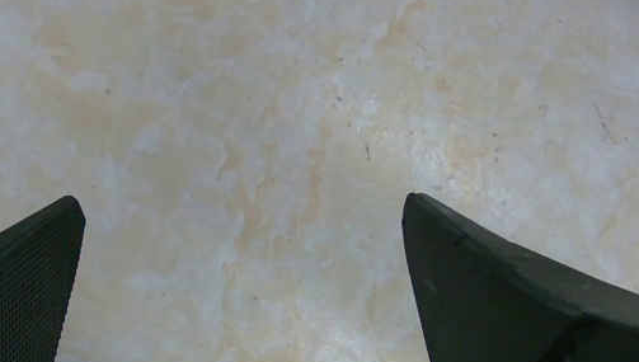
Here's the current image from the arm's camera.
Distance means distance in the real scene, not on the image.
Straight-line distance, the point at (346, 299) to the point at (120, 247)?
15 cm.
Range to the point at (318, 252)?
36 cm.
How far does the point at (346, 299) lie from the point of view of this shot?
36 cm.
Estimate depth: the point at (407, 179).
38 cm.
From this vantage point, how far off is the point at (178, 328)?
34 cm.
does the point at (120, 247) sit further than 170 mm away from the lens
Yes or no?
Yes.
